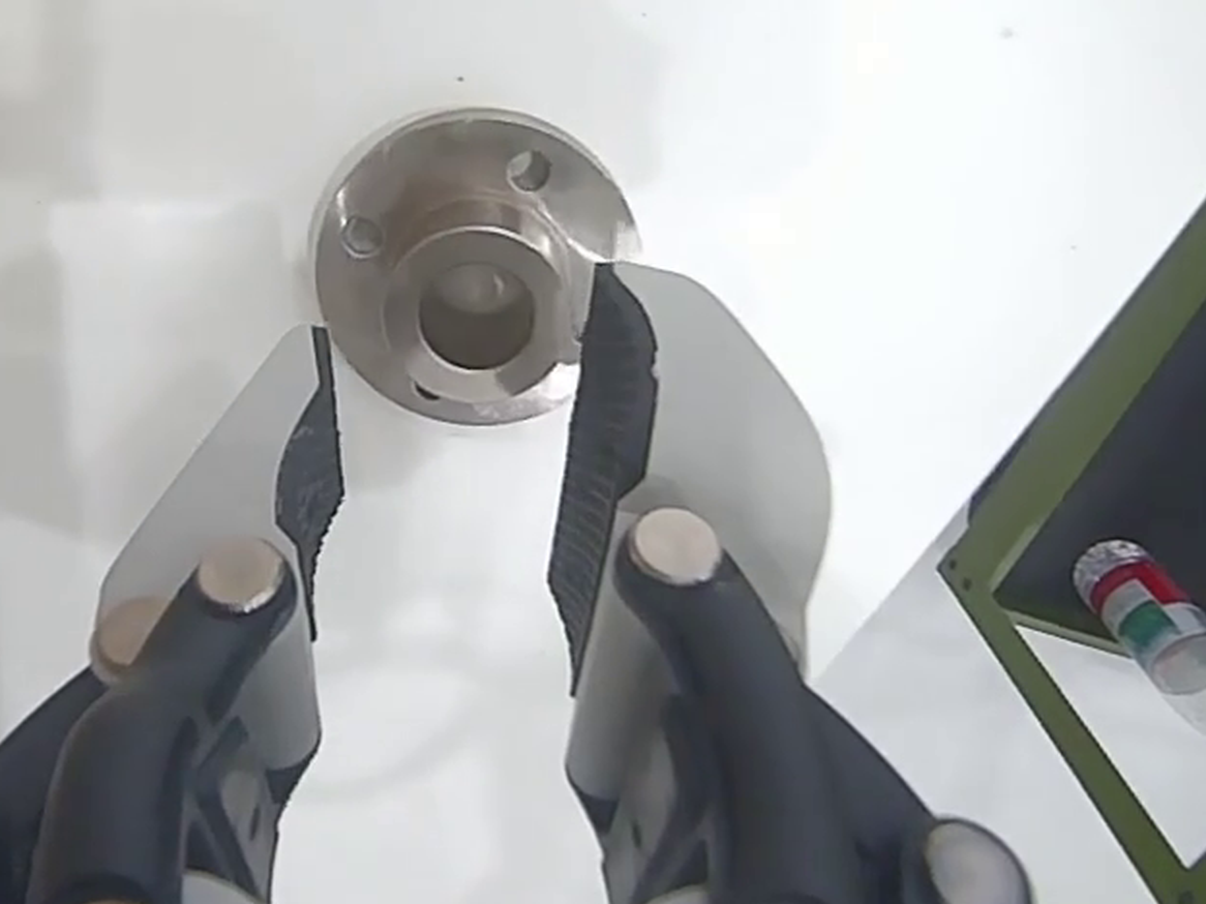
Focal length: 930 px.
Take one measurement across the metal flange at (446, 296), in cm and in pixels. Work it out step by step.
Physical span ≈ 5.5 cm
Edges: (396, 403), (530, 119)
Apparent span = sqrt((530 - 396)^2 + (403 - 119)^2) = 314 px
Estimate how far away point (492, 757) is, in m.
0.215
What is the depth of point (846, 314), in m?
0.164
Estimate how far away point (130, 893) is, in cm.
6.1
